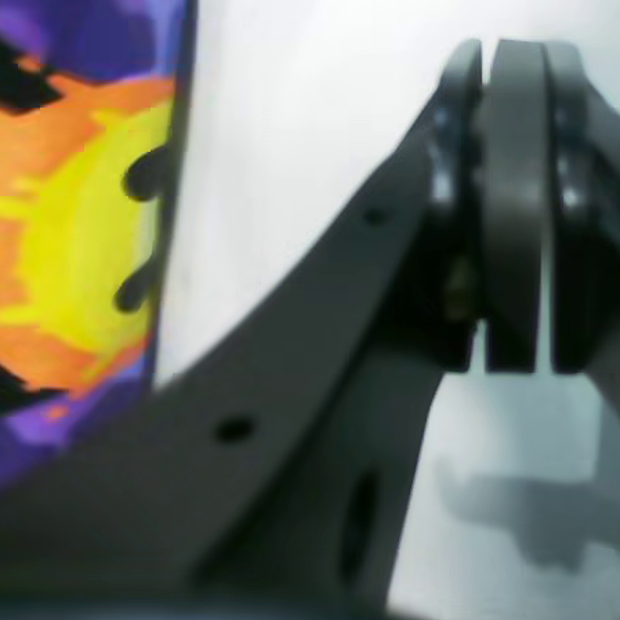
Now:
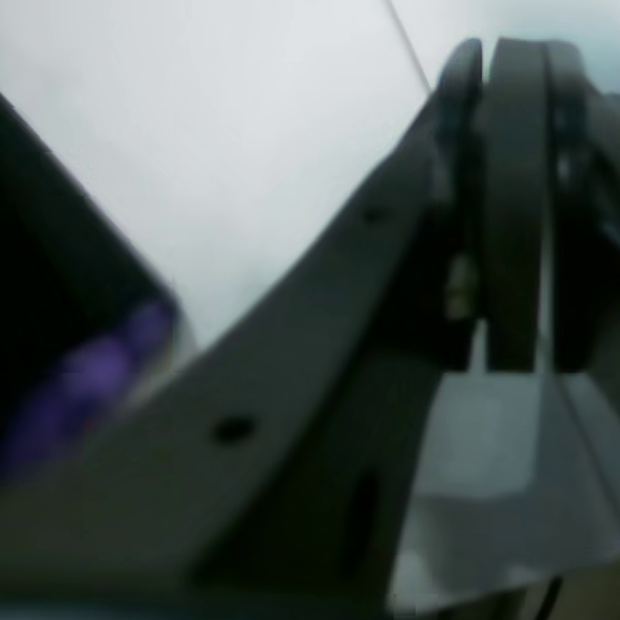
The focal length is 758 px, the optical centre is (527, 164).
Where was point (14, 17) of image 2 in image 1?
[308, 54]
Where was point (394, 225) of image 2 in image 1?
on the gripper
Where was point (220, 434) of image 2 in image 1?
on the gripper
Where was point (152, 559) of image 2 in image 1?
on the gripper
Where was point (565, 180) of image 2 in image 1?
on the gripper
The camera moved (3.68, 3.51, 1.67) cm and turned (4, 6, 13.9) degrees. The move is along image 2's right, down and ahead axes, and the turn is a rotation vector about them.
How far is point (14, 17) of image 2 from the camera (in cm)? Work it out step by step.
Same point in image 1: (308, 54)
Lens distortion: small
Without the rotation = (308, 54) rotated by (-4, -6, -13.9) degrees = (207, 171)
Disparity in x = 207 - 14 = 193 px
Pixels from centre = 207 - 527 = -320 px
Depth = (focal length * move right - pixels from centre * move ahead) / disparity = (758 * 3.68 - (-320) * 1.67) / 193 = (2789.44 - (-534.4)) / 193 = 3323.84 / 193 = 17.2 cm
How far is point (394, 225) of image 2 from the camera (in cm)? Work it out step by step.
Same point in image 1: it moves with the camera, so can't triangulate
Depth: about 8.2 cm
